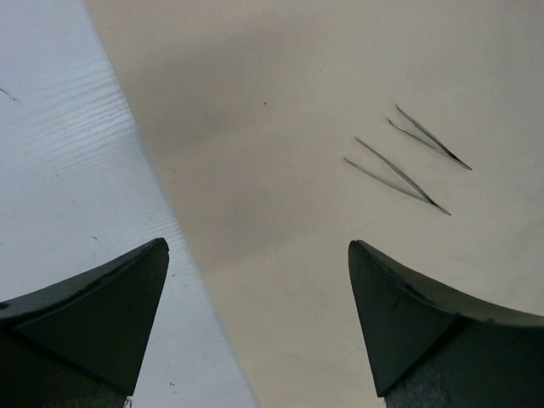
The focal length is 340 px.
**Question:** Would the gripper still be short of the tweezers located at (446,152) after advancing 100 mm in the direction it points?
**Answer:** yes

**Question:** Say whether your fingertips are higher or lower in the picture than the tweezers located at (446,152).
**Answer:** lower

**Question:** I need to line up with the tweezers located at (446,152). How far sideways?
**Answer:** right by 174 mm

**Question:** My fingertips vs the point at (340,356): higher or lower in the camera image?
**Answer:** higher

